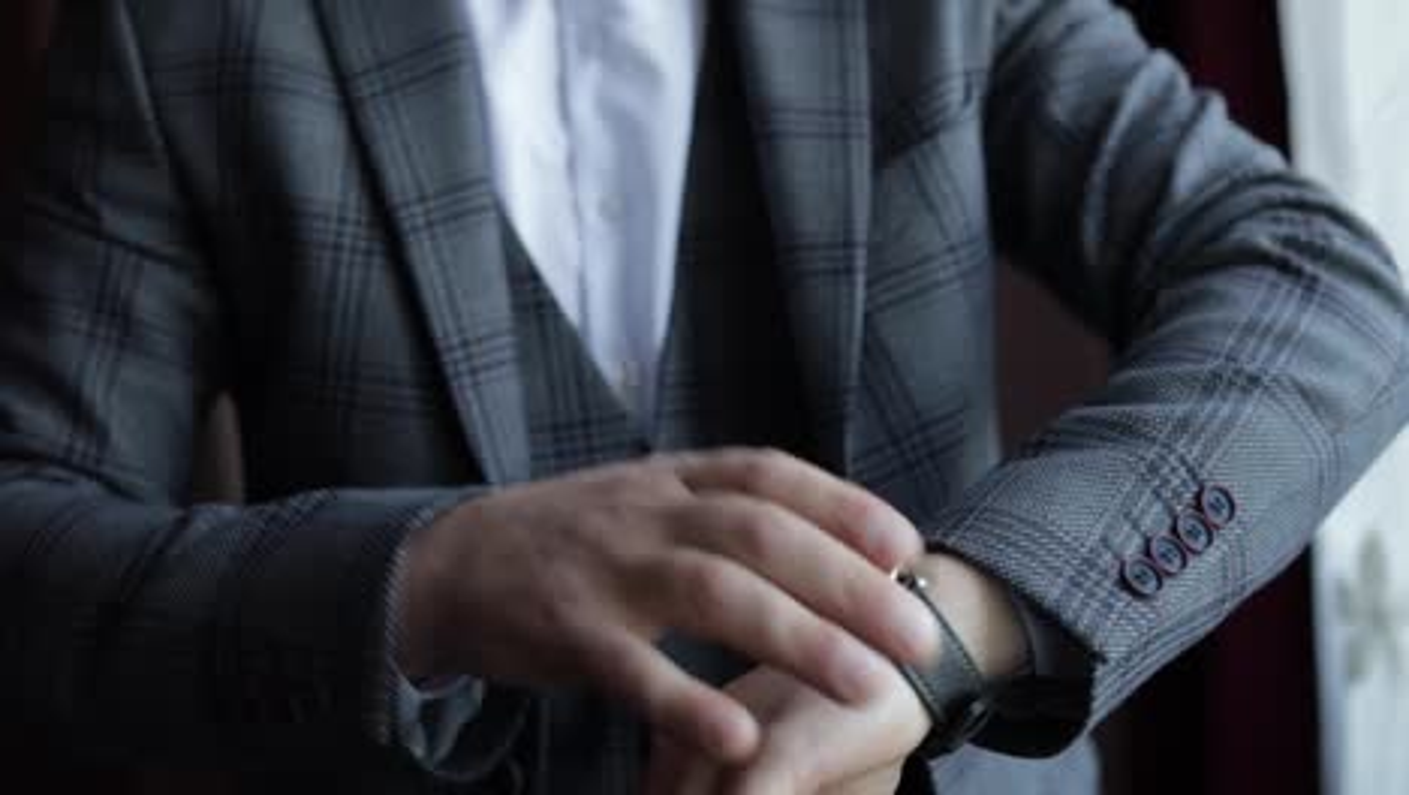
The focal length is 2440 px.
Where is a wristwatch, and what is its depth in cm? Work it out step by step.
Pixel: (946, 682)
Edges: (919, 576), (961, 745)
Apparent span = sqrt((961 - 919)^2 + (745 - 576)^2) = 174 px
True span: about 6.0 cm
Distance = focal length * true span / apparent span = 2440 * 6.0 / 174 = 84.1 cm
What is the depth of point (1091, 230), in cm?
103.4
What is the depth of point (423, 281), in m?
1.014
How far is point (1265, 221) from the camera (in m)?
0.979
